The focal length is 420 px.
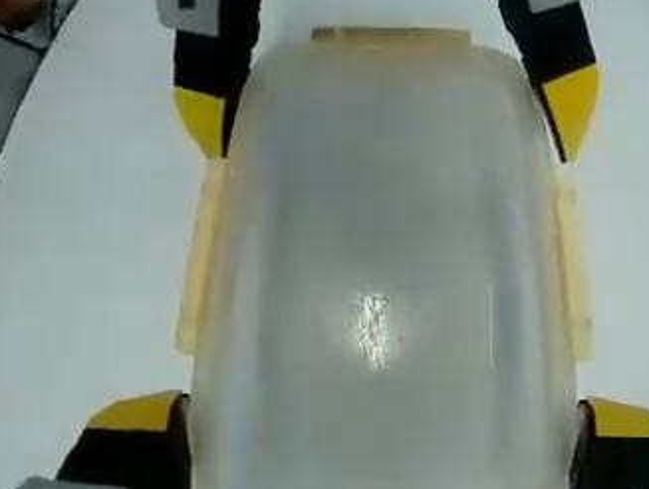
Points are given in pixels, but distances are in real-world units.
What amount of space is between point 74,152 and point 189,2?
0.175m

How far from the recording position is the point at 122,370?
0.189 meters

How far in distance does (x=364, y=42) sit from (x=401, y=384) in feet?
0.522

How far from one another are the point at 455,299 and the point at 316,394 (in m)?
0.067

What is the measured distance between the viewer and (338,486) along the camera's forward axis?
14.5 centimetres

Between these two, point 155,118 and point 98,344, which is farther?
point 155,118

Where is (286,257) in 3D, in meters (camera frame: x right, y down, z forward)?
(-0.016, 0.006, 0.175)

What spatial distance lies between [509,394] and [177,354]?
0.149 m

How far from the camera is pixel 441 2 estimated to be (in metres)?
0.246

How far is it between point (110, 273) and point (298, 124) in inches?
5.10

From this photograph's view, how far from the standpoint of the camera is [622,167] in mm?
191

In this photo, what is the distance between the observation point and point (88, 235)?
21.7cm

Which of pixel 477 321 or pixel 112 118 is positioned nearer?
pixel 477 321

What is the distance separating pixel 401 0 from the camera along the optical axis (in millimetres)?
250

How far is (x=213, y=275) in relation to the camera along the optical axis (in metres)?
0.175

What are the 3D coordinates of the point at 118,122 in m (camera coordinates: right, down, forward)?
(-0.138, -0.075, 0.243)

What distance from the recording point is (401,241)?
0.173 meters

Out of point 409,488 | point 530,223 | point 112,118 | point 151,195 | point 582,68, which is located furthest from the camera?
point 112,118

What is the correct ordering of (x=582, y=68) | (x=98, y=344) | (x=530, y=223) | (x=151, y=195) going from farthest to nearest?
(x=151, y=195), (x=98, y=344), (x=530, y=223), (x=582, y=68)

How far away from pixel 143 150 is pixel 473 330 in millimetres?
204

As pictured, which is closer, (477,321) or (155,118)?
(477,321)

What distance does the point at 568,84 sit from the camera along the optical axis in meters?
0.108

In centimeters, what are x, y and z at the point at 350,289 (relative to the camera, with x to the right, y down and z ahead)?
(1.0, 1.8, 16.9)
